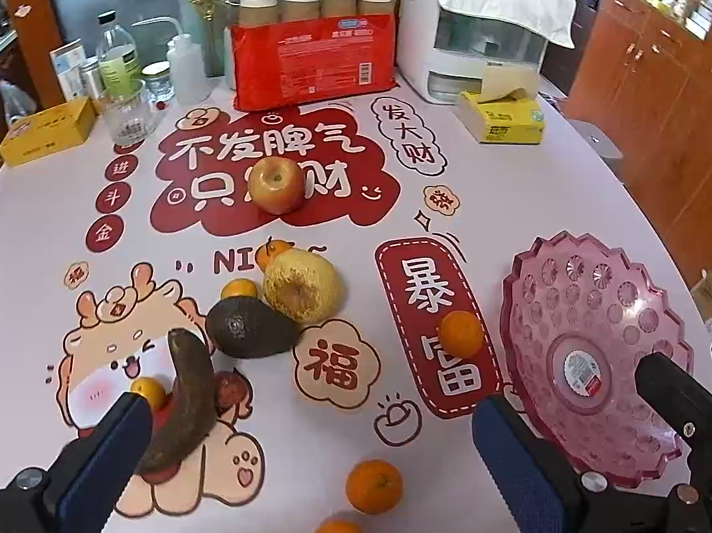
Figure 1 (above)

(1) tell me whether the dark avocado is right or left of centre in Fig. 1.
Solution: left
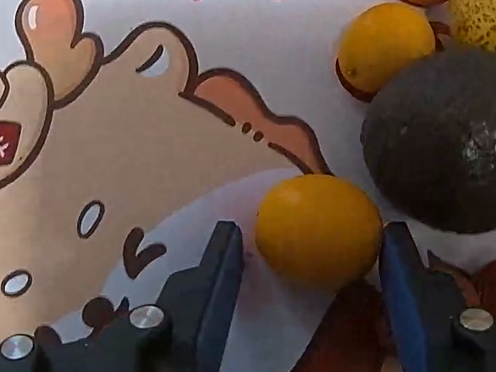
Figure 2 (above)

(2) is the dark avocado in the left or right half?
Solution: right
